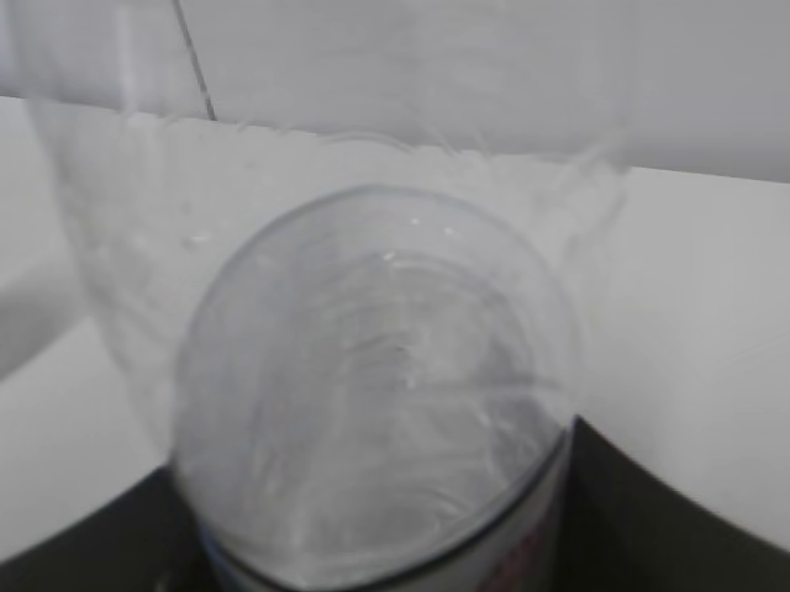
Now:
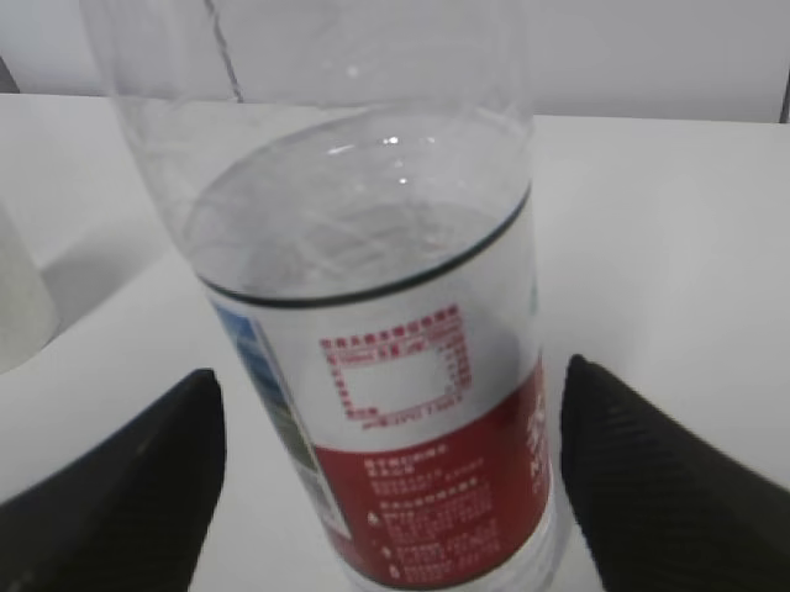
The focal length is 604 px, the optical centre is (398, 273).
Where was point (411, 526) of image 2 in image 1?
out of view
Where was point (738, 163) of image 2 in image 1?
[745, 231]
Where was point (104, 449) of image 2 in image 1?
on the gripper
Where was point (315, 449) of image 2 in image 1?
out of view
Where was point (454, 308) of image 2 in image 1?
moved
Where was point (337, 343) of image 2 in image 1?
moved
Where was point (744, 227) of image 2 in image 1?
[753, 313]
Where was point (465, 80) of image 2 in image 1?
[449, 115]
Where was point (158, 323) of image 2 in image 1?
[85, 393]
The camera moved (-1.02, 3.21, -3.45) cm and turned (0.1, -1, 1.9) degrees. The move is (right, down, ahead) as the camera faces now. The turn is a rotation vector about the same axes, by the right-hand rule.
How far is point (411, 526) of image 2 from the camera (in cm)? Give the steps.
Match in image 1: out of view, so can't triangulate
Estimated depth: about 12.3 cm
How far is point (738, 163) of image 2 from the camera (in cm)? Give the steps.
Match in image 1: (745, 231)
Lens distortion: small
Without the rotation = (745, 231) rotated by (-0.1, 1, -1.9) degrees = (758, 220)
Shift in y = 220 - 163 = 57 px
Pixels from centre = 220 - 273 = -53 px
Depth = (focal length * move down - pixels from centre * move ahead) / shift = (604 * 3.21 - (-53) * (-3.45)) / 57 = (1938.84 - 182.85) / 57 = 1755.99 / 57 = 30.8 cm
